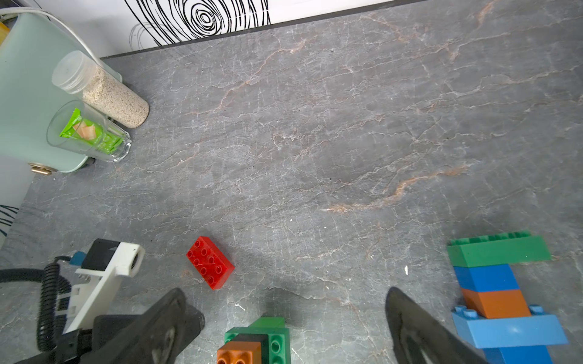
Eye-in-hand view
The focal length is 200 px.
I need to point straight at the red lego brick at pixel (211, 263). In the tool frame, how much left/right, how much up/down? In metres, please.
0.100 m to the left, 0.124 m down.

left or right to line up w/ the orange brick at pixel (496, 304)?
Right.

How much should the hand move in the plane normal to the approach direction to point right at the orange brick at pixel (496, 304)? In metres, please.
0.183 m to the right, 0.081 m down.

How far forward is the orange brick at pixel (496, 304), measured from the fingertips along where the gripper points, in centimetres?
~5.3 cm.

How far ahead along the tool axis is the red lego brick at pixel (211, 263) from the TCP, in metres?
~0.133 m.

